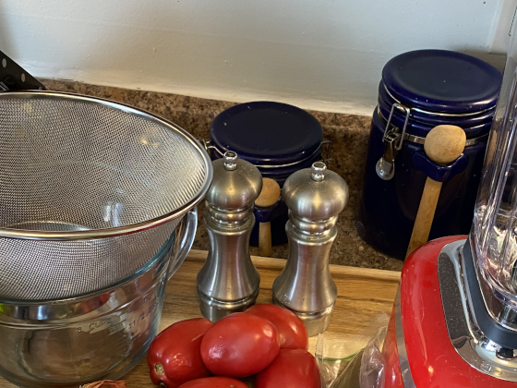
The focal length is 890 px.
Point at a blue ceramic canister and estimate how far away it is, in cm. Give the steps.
Pixel: (404, 137)
Edges: (389, 254), (455, 54)
Apparent size = sqrt((455 - 389)^2 + (254 - 54)^2) = 211 px
Actual size: about 19.3 cm
Depth = focal length * actual size / apparent size = 890 * 19.3 / 211 = 81.4 cm
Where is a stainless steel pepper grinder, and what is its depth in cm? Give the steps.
Pixel: (309, 244)
Edges: (309, 333), (319, 161)
Apparent size = sqrt((319 - 309)^2 + (333 - 161)^2) = 172 px
Actual size: about 14.7 cm
Depth = focal length * actual size / apparent size = 890 * 14.7 / 172 = 76.1 cm
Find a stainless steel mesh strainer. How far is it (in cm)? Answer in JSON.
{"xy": [34, 188], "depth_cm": 80.4}
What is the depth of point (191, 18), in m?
0.911
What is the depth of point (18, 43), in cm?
95.9
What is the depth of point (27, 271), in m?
0.686
